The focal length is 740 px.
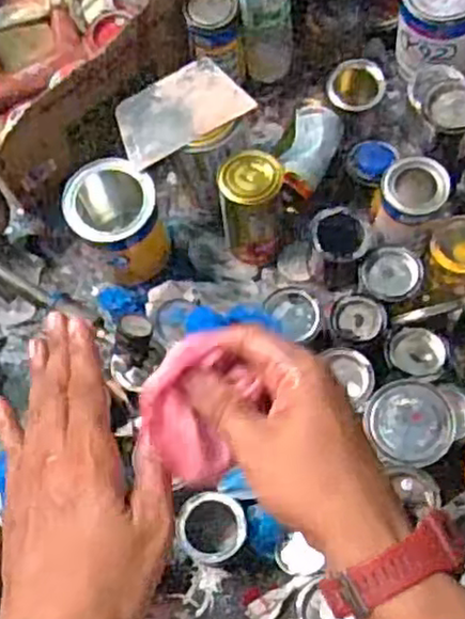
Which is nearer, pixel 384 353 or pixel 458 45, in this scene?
pixel 384 353

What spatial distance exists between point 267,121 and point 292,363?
72.3cm

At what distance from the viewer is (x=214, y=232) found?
0.980 metres

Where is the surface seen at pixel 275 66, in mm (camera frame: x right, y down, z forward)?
(59, -326, 1054)

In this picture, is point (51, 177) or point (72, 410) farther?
point (51, 177)

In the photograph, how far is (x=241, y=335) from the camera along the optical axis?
417mm

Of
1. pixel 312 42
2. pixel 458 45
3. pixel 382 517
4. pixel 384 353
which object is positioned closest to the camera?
pixel 382 517

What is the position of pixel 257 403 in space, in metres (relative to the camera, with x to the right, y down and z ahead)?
(0.014, 0.053, 0.406)

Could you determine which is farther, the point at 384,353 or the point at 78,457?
the point at 384,353

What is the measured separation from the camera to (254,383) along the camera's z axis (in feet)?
1.346

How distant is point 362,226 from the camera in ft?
3.005

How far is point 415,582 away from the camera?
1.110 feet

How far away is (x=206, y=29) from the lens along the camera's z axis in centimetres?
96.8

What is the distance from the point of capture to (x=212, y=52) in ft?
3.233

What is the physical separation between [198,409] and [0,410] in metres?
0.128

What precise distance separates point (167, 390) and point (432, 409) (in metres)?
0.459

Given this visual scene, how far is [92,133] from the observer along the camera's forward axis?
0.995m

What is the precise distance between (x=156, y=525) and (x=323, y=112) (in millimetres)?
698

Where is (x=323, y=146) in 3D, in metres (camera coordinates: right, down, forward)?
(0.114, -0.200, 0.953)

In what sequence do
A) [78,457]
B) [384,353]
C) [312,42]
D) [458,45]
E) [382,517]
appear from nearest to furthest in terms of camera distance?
[382,517] → [78,457] → [384,353] → [458,45] → [312,42]

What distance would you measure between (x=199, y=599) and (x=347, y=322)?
35.6cm

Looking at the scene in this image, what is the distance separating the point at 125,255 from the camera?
35.06 inches

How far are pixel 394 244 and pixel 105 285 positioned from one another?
36.8 cm
